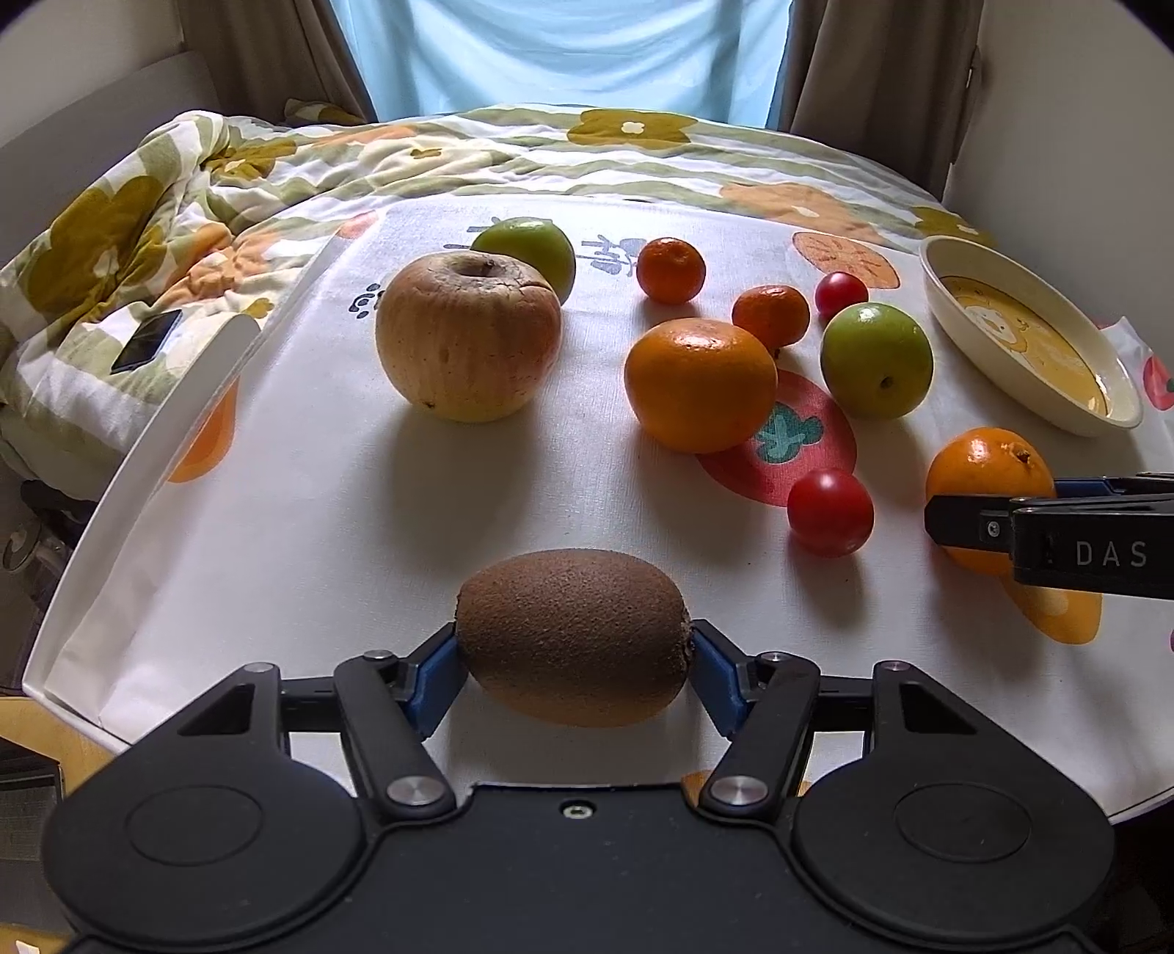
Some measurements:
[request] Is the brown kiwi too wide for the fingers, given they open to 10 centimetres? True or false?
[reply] false
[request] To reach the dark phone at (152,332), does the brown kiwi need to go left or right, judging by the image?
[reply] left
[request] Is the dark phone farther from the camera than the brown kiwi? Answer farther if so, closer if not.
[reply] farther
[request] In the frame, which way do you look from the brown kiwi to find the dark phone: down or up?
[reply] up
